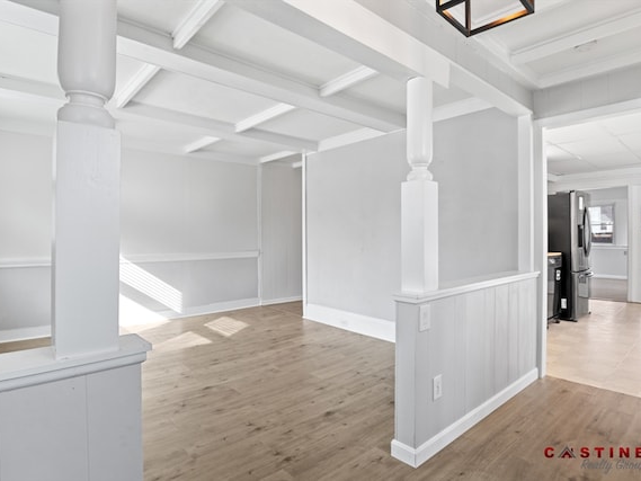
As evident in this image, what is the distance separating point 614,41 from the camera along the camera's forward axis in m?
2.57

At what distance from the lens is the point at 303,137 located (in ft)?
17.0

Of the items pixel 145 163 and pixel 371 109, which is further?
pixel 145 163

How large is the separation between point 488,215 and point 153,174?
14.9 ft

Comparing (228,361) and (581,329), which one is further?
(581,329)

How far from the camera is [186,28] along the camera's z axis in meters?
2.32

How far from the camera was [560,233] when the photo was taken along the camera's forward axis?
579cm

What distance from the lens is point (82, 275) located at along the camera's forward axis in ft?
3.51

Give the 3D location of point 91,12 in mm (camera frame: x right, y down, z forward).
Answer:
(-663, -661, 1113)

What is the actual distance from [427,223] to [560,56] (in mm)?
1830

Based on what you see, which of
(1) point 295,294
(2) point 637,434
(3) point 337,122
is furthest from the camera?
(1) point 295,294

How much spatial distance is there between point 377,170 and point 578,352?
296 centimetres

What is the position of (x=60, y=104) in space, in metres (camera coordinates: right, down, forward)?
(-2.38, -1.25, 3.51)

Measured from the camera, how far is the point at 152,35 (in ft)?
7.84

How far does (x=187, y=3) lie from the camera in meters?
2.20

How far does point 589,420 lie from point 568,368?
3.64ft

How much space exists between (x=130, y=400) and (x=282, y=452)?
4.40 feet

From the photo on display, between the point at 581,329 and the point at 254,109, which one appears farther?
the point at 581,329

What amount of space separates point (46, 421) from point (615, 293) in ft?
31.5

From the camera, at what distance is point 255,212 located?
262 inches

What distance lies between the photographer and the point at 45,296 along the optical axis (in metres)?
4.76

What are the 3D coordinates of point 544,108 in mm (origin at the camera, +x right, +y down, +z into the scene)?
(1921, -1128, 3216)

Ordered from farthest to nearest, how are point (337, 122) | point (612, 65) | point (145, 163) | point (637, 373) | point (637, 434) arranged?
point (145, 163) > point (337, 122) > point (637, 373) > point (612, 65) > point (637, 434)
